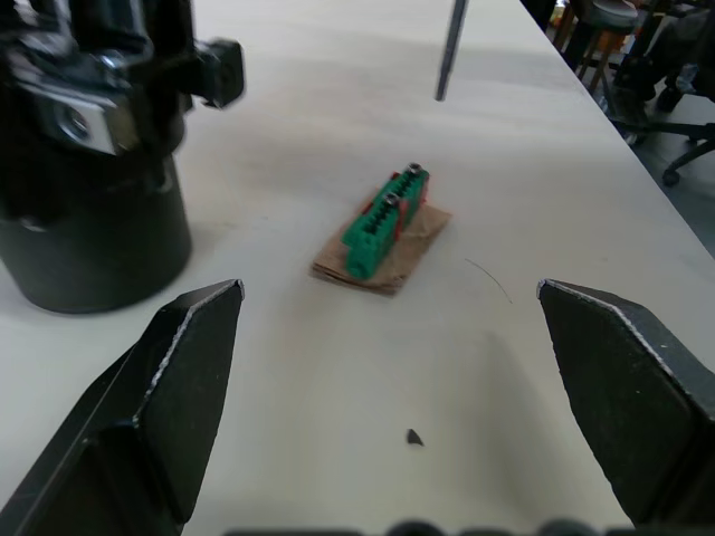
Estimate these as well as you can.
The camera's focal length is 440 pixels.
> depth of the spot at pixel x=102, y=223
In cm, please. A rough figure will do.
Its depth is about 10 cm.
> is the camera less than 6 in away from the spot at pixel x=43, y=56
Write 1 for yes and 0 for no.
1
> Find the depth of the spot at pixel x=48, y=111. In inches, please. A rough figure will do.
It's roughly 3 in from the lens.
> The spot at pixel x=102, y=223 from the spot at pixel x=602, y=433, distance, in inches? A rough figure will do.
About 4 in.
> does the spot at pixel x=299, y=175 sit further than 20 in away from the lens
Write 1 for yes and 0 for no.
0
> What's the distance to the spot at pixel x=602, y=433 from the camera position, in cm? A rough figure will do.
I'd say 8 cm.
